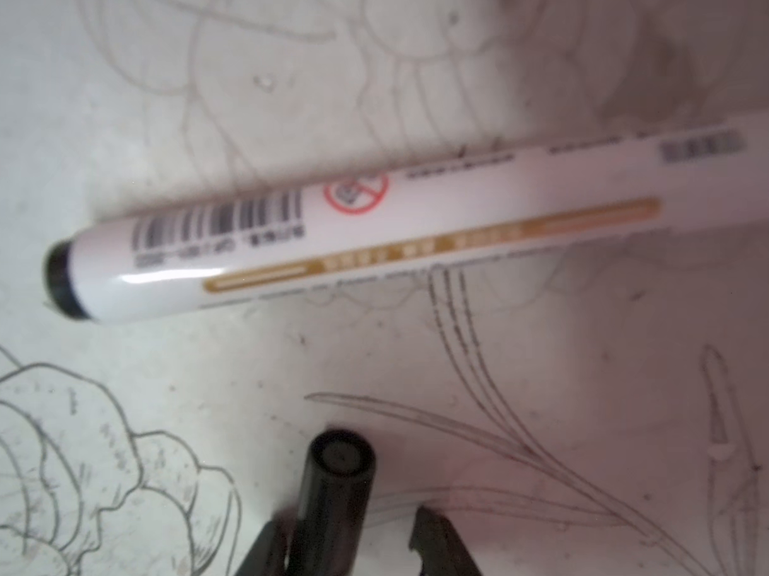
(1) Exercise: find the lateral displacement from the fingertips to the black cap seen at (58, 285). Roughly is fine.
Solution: left: 0.04 meters
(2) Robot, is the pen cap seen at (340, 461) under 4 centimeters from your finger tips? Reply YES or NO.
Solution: YES
